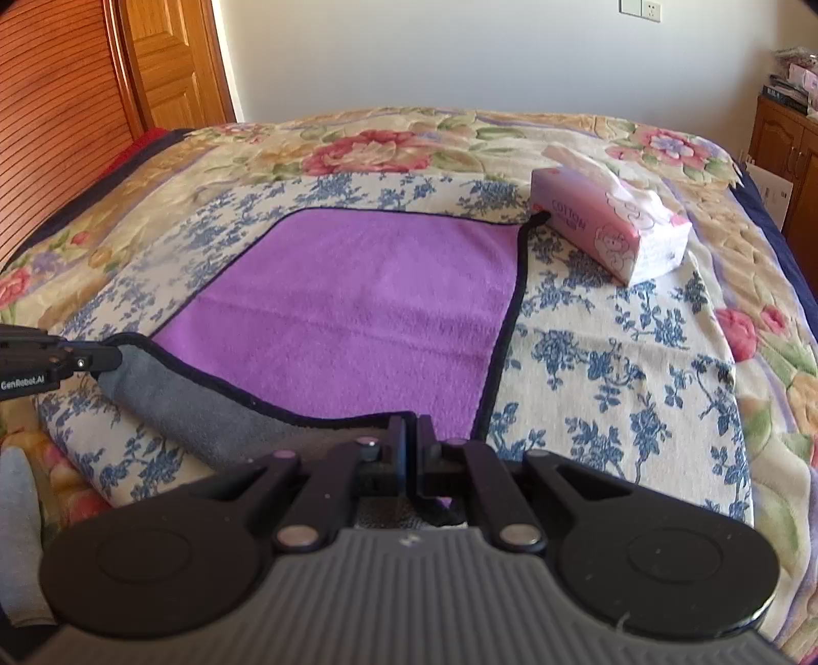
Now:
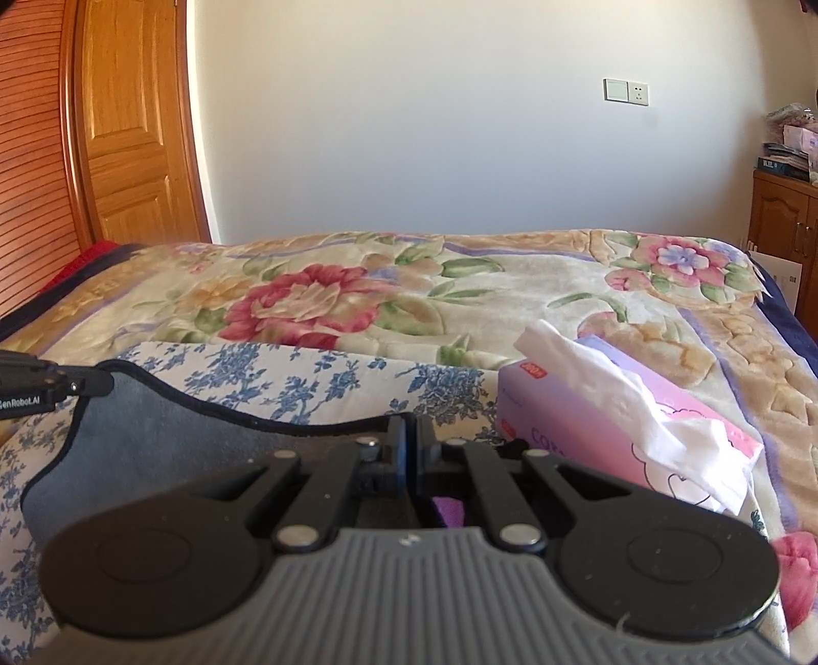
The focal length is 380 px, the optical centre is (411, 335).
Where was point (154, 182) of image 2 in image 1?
[181, 80]
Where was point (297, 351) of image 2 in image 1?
[383, 174]
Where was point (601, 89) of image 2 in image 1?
[616, 2]
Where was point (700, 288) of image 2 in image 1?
[682, 168]
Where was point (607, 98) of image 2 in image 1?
[621, 11]
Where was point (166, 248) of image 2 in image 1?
[216, 129]
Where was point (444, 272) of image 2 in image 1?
[478, 136]
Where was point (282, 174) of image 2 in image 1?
[309, 64]
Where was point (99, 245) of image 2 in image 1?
[151, 132]
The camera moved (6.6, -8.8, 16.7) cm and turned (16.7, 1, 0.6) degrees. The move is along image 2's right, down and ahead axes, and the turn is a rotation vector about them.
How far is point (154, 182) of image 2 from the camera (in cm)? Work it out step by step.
Same point in image 1: (181, 80)
Lens distortion: too large to triangulate
Depth ≈ 135.3 cm
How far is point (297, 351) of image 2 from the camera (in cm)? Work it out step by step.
Same point in image 1: (383, 174)
Lens distortion: too large to triangulate
Depth ≈ 37.3 cm
